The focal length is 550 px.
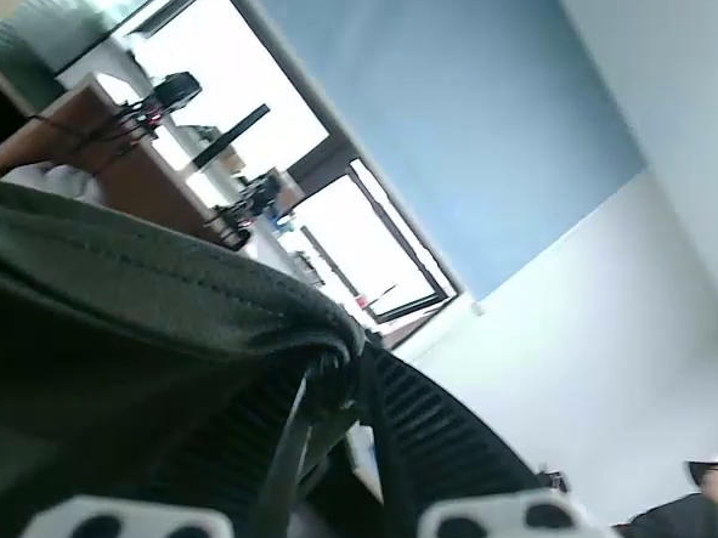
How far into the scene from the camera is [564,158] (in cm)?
252.0

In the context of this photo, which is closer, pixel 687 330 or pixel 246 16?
pixel 246 16

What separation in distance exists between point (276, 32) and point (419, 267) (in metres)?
1.164

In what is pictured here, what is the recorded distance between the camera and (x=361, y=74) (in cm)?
230.2

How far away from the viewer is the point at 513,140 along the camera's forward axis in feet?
8.076

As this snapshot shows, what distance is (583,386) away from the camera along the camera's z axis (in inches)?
110.46

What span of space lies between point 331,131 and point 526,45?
3.082ft

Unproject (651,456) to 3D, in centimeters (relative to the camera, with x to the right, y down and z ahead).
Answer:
(159.1, 101.7, 293.6)

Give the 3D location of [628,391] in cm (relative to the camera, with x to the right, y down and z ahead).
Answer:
(141.8, 64.6, 284.6)

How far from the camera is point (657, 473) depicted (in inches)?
116.55

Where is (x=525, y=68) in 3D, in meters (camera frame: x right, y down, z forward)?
(0.734, -0.884, 2.405)

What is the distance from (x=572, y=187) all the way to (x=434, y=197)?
0.678m

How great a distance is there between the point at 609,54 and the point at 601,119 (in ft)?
0.929

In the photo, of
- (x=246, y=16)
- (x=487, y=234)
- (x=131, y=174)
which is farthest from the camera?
(x=487, y=234)

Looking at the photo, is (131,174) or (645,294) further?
(645,294)

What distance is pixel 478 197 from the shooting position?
249.7 cm

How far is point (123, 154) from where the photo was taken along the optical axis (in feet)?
3.737

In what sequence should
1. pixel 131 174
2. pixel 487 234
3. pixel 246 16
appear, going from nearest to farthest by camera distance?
pixel 131 174 < pixel 246 16 < pixel 487 234

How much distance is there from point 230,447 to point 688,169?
2.794 metres

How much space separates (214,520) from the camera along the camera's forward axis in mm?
73

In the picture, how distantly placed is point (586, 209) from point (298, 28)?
154.4 cm

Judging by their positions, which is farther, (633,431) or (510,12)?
(633,431)

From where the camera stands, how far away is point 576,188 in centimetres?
256.6
